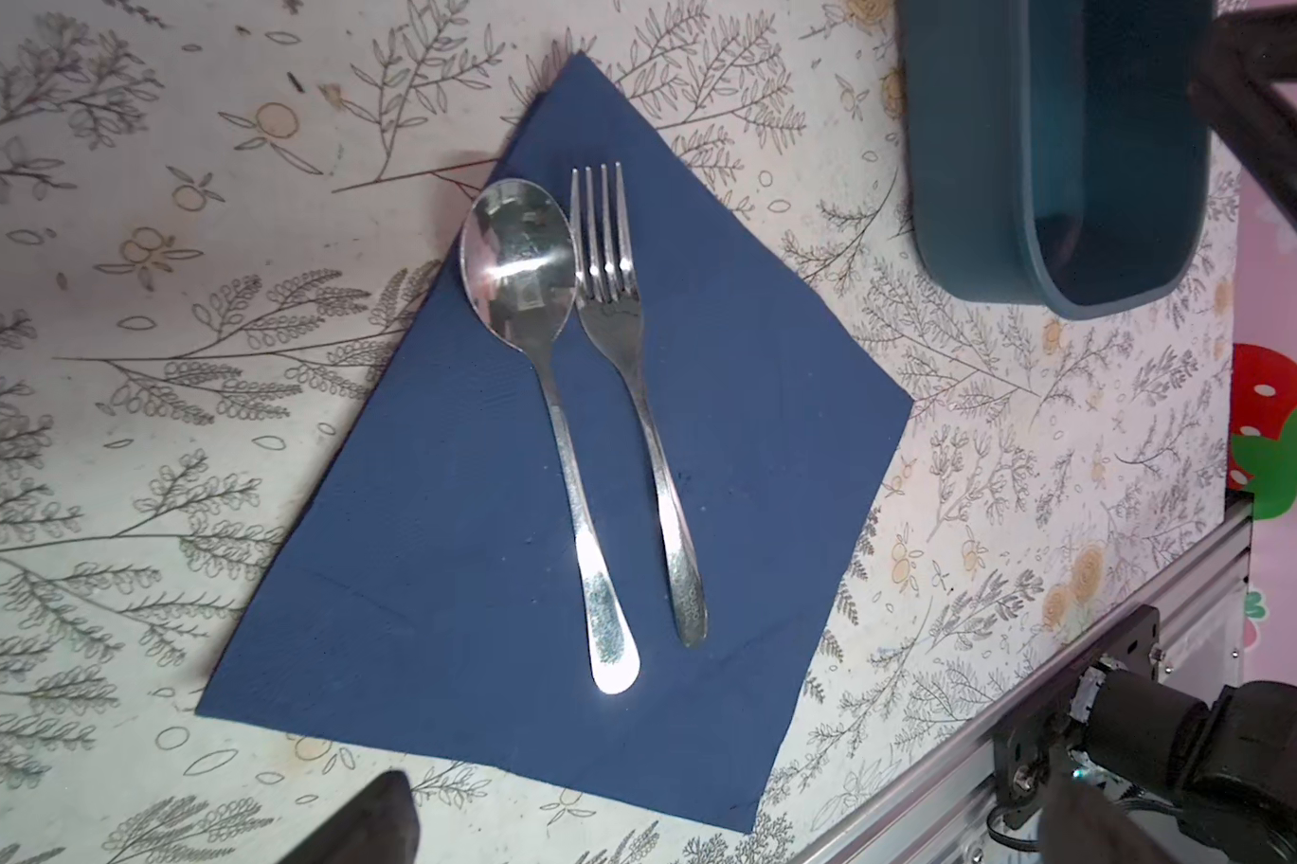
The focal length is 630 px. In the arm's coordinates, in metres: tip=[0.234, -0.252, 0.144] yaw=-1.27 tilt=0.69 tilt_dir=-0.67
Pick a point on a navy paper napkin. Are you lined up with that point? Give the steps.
Navy paper napkin: pixel (408, 639)
Where the gripper would land if it went straight down: (488, 577)
Gap right in the picture ≈ -0.023 m
Gap up in the picture ≈ -0.014 m
Picture right, in the arm's axes = (cos(yaw), sin(yaw)) = (cos(-1.27), sin(-1.27)) = (0.296, -0.955)
Picture up, in the arm's axes = (-sin(yaw), cos(yaw)) = (0.955, 0.296)
Move = gap right × picture right + gap up × picture up = -0.023 × (0.296, -0.955) + (-0.014) × (0.955, 0.296) = (-0.020, 0.018) m
Target = tip + move = (0.234, -0.252) + (-0.020, 0.018) = (0.214, -0.234) m
Distance to move = √((-0.020)² + 0.018²) = 0.027 m
Lined up (within 0.02 m)? 0.027 ≥ 0.02, so no
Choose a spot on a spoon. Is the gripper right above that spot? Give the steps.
Spoon: pixel (515, 233)
Where the gripper would land if it went straight down: (488, 577)
Gap right in the picture ≈ 0.007 m
Gap up in the picture ≈ 0.098 m
Picture right, in the arm's axes = (cos(yaw), sin(yaw)) = (cos(-1.27), sin(-1.27)) = (0.296, -0.955)
Picture up, in the arm's axes = (-sin(yaw), cos(yaw)) = (0.955, 0.296)
Move = gap right × picture right + gap up × picture up = 0.007 × (0.296, -0.955) + 0.098 × (0.955, 0.296) = (0.096, 0.022) m
Target = tip + move = (0.234, -0.252) + (0.096, 0.022) = (0.330, -0.230) m
Distance to move = √(0.096² + 0.022²) = 0.098 m
Lined up (within 0.02 m)? 0.098 ≥ 0.02, so no
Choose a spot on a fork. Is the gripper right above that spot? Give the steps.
Fork: pixel (610, 308)
Where the gripper would land if it went straight down: (488, 577)
Gap right in the picture ≈ 0.041 m
Gap up in the picture ≈ 0.081 m
Picture right, in the arm's axes = (cos(yaw), sin(yaw)) = (cos(-1.27), sin(-1.27)) = (0.296, -0.955)
Picture up, in the arm's axes = (-sin(yaw), cos(yaw)) = (0.955, 0.296)
Move = gap right × picture right + gap up × picture up = 0.041 × (0.296, -0.955) + 0.081 × (0.955, 0.296) = (0.089, -0.015) m
Target = tip + move = (0.234, -0.252) + (0.089, -0.015) = (0.323, -0.267) m
Distance to move = √(0.089² + (-0.015)²) = 0.090 m
Lined up (within 0.02 m)? 0.090 ≥ 0.02, so no
